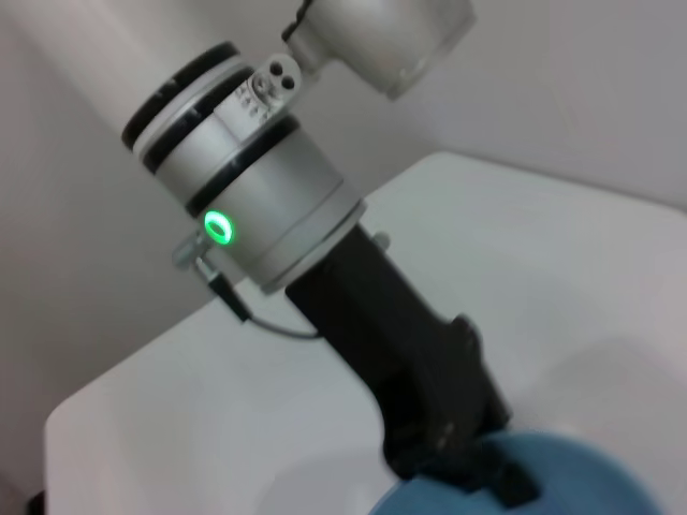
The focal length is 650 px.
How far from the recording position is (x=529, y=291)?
590 millimetres

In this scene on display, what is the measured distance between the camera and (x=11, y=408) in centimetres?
140.5

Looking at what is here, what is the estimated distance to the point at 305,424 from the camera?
1.793 ft

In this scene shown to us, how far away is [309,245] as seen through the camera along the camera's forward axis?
0.959 feet

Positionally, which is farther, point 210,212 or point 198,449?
point 198,449

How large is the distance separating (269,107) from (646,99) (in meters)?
0.373

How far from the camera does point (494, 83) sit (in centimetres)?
67.4

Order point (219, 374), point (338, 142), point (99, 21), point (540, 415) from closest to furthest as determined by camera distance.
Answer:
point (99, 21), point (540, 415), point (219, 374), point (338, 142)

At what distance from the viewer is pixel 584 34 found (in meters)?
0.541

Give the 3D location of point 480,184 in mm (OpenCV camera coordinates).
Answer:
(156, -90, 783)

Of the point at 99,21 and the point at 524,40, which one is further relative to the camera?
the point at 524,40

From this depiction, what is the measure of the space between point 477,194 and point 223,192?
1.723 ft

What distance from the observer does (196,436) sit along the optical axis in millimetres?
596

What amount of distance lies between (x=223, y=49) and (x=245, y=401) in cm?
39.4

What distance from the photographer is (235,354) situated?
0.681 metres

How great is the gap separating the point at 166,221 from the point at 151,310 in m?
0.219

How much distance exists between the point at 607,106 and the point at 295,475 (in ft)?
1.330

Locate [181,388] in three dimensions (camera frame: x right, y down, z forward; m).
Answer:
(-0.173, 0.134, 0.670)

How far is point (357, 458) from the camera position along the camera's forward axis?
49.2 centimetres

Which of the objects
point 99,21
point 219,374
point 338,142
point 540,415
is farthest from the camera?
point 338,142

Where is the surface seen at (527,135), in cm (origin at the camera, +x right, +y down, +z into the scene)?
(18.4, -12.9, 68.2)

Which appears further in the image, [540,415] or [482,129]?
[482,129]
